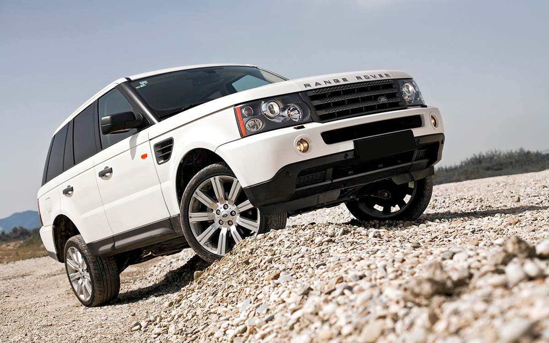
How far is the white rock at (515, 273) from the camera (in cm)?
215.6
